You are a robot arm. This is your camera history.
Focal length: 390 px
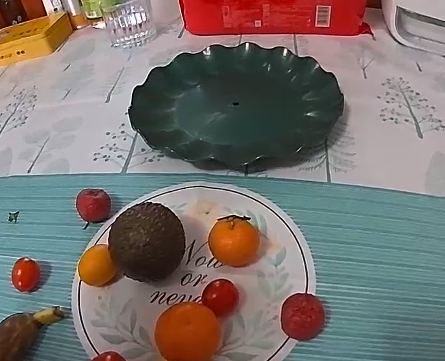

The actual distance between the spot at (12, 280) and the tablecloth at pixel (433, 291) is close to 14.5 in.
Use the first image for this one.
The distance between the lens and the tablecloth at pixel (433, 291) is 11.1 in.
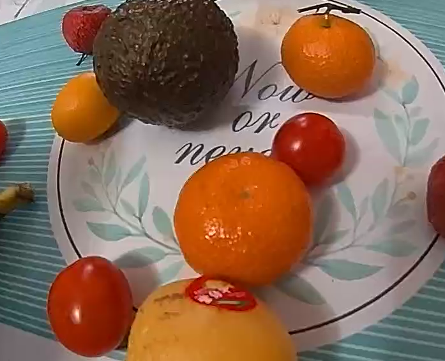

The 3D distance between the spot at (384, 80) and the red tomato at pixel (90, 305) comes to 6.3 in.
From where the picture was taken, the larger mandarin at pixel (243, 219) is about 4.6 in away.
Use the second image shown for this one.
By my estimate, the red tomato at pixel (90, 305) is 4.9 in from the camera.
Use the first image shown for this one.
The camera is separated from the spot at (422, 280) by 11.5 in.
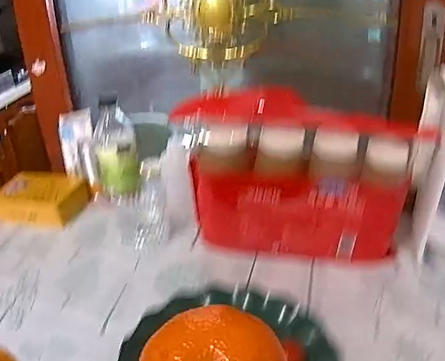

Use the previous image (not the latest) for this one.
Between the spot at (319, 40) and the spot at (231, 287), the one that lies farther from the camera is the spot at (319, 40).
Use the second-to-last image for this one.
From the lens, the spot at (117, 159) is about 7.2 in away.
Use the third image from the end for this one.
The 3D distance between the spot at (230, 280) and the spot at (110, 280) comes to 4.0 in.
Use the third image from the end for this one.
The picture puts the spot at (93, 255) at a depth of 11.9 in.
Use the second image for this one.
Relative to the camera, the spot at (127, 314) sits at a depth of 5.2 in.
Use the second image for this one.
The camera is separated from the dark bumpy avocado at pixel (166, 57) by 5.5 in.
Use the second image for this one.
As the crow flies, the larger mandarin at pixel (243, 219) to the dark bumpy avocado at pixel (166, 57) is 2.7 in.
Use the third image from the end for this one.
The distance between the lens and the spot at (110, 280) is 12.4 in.
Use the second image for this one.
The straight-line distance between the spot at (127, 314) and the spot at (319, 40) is 5.2 in.
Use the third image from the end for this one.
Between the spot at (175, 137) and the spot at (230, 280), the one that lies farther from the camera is the spot at (175, 137).
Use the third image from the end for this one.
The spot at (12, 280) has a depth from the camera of 12.1 in.
